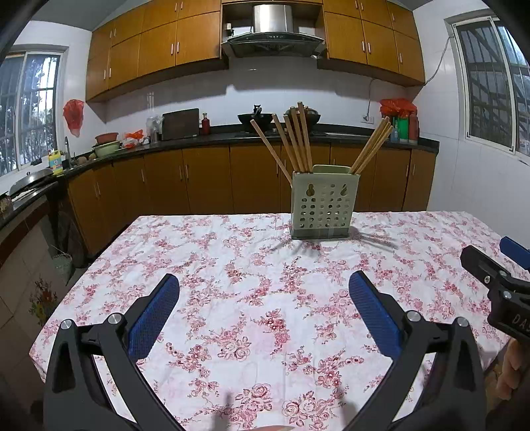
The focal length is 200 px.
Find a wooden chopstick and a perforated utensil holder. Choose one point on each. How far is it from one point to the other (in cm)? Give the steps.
Wooden chopstick: at (280, 132), depth ≈ 30.3 cm
Perforated utensil holder: at (323, 196), depth ≈ 38.0 cm
Gap across the image ≈ 12.9 cm
Depth gap = 38.0 - 30.3 = 7.7 cm
Total distance = √(gap across the image² + depth gap²) = √(12.9² + 7.7²) = 15.0 cm
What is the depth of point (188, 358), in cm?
18.3
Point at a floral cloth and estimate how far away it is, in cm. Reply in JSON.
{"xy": [265, 338], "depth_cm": 21.6}
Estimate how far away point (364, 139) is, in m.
1.474
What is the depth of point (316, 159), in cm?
146.7
